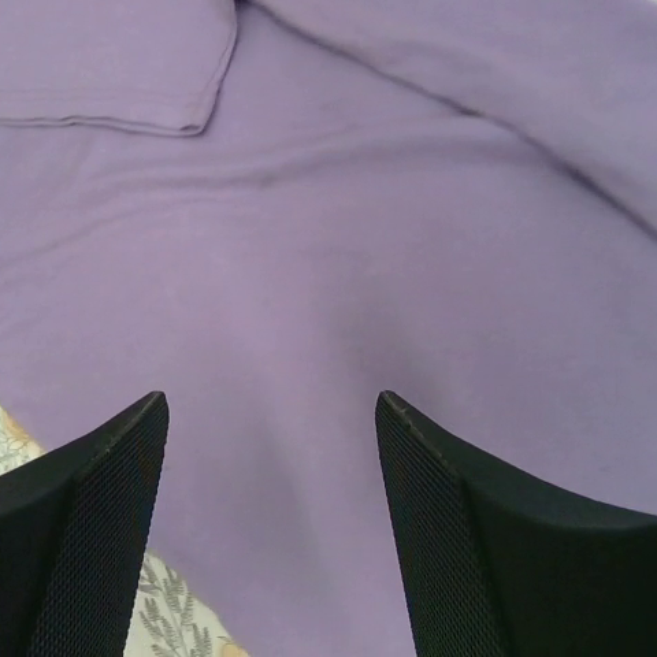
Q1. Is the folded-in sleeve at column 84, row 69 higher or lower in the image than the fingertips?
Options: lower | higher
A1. higher

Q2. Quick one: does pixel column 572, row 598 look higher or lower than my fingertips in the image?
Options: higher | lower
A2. lower

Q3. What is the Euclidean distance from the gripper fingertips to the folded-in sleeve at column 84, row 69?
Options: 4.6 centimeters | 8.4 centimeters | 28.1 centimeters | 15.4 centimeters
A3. 28.1 centimeters

